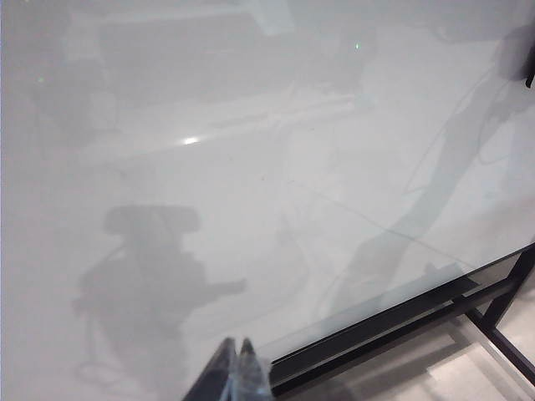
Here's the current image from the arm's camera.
The distance from the camera to the whiteboard at [210, 210] comes out to 348 mm.
To bring the tool in line with the whiteboard at [210, 210], nudge it left.
